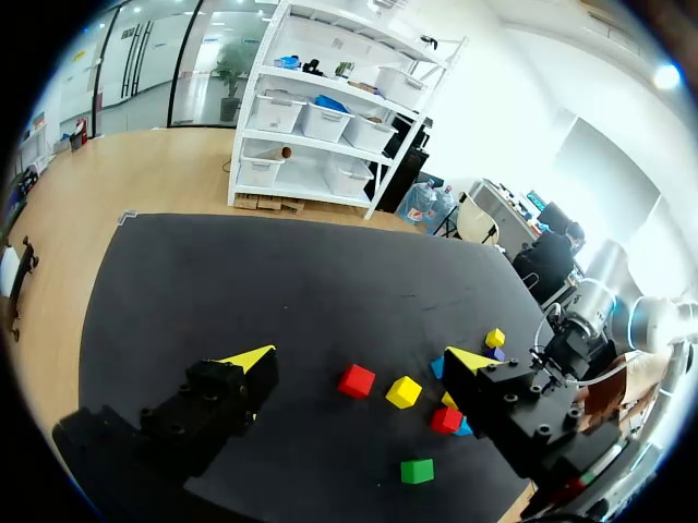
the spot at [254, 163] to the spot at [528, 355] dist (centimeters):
166.3
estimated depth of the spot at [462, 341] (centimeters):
39.7
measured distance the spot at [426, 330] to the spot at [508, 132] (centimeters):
326.6
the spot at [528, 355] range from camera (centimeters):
45.3
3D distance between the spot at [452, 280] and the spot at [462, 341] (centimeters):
16.7
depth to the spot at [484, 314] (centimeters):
48.7
